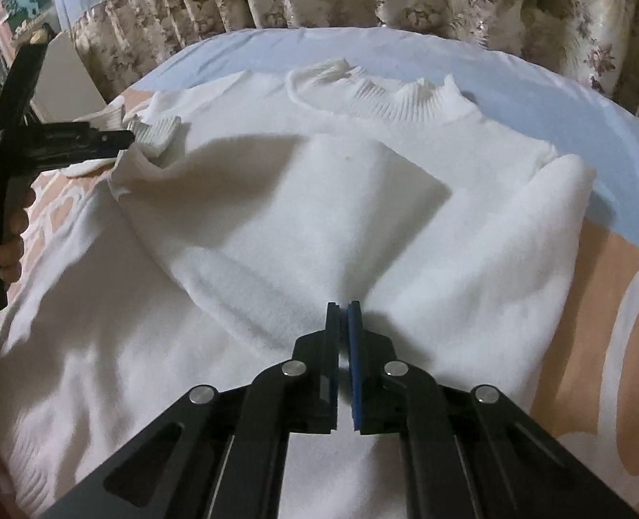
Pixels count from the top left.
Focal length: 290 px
| dist the light blue sheet @ (552, 92) to the small white knit sweater @ (253, 230) | 313 mm |
| the cuff @ (157, 130) depth value | 248 mm |
| the light blue sheet @ (552, 92) camera distance | 191 mm |
| camera proximity pixel (448, 364) vs the small white knit sweater @ (253, 230) | pixel (448, 364) |
| camera-to-pixel (534, 270) distance | 105 mm |
| direct distance pixel (299, 114)–the cuff @ (157, 130) | 155 mm |
| which farther pixel (299, 114) or pixel (376, 210) | pixel (299, 114) |
| pixel (195, 338) depth estimate | 138 mm |
